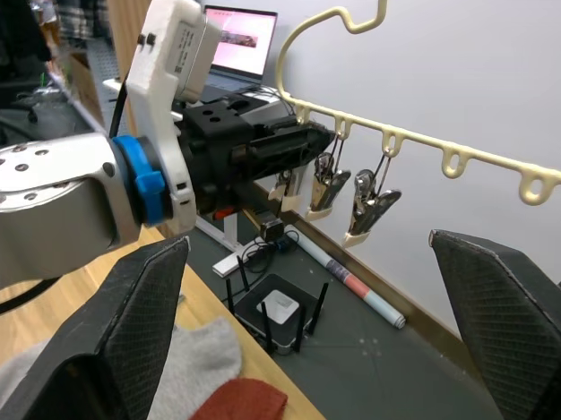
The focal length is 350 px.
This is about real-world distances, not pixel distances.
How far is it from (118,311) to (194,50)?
145mm

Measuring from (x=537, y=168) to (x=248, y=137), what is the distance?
0.470 feet

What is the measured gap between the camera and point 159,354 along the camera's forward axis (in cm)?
8.1

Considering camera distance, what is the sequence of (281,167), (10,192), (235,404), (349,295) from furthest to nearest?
(349,295)
(235,404)
(281,167)
(10,192)

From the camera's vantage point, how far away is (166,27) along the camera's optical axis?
0.520ft

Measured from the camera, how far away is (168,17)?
0.157 meters

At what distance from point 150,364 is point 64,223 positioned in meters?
0.110

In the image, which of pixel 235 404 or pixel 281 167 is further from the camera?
pixel 235 404

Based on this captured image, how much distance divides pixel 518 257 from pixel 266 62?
1.201 meters

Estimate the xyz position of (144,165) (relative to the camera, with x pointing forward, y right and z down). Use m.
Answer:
(0.181, -0.070, -0.023)

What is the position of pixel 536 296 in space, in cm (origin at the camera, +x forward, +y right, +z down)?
(6.6, 4.9, 1.6)

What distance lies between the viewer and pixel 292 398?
0.331m

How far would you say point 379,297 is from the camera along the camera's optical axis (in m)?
1.199

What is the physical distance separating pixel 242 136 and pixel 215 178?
28mm

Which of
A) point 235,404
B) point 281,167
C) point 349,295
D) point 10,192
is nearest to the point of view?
point 10,192

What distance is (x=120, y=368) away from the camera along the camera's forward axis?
0.064m

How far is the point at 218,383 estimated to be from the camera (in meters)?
0.335

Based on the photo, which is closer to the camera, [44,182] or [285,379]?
[44,182]

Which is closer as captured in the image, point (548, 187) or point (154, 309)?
point (154, 309)

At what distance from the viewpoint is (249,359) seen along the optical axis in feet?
1.182

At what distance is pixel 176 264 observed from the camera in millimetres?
95

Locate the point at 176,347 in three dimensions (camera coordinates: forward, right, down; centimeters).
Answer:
(35.7, -10.7, 14.0)

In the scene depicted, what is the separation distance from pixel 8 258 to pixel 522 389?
19.0cm
